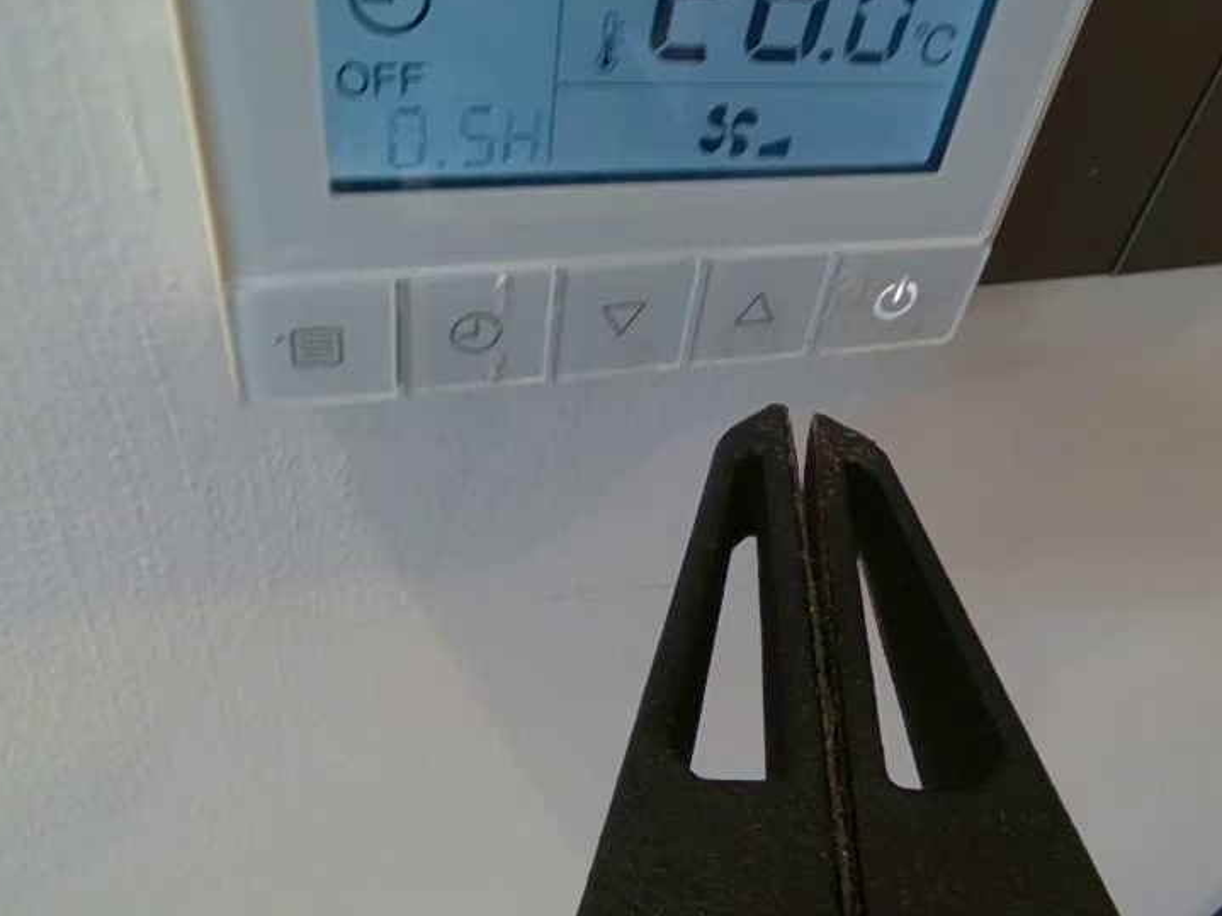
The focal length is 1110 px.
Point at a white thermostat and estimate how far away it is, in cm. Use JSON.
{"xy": [619, 97], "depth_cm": 10.5}
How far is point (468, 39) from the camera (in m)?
0.096
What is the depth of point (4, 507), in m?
0.131
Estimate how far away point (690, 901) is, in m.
0.079
